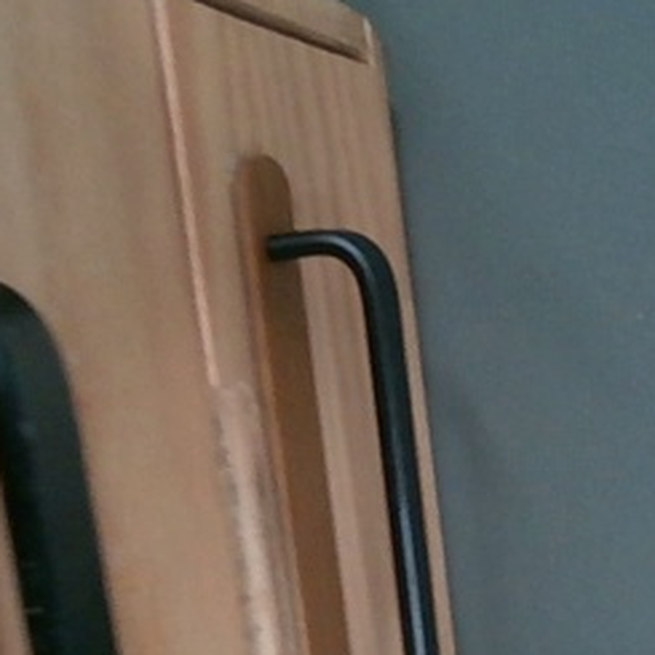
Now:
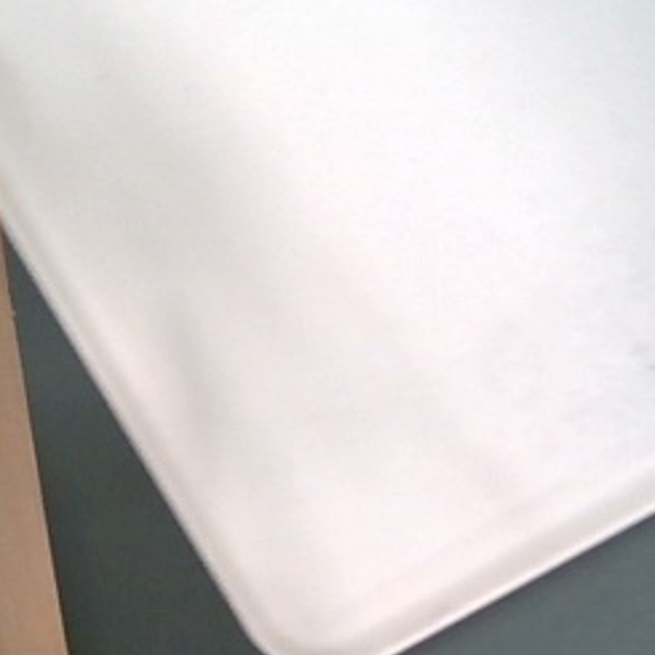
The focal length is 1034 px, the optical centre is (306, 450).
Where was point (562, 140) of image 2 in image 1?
out of view
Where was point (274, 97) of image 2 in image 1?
out of view
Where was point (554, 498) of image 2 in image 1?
out of view
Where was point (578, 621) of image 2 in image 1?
out of view
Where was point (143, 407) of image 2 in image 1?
out of view
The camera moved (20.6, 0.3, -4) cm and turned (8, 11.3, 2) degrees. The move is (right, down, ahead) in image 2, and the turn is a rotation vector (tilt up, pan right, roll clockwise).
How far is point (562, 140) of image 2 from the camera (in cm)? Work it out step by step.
Match in image 1: out of view, so can't triangulate
Estimated depth ≈ 36.9 cm
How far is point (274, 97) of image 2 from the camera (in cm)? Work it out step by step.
Match in image 1: out of view, so can't triangulate
Estimated depth ≈ 38.8 cm
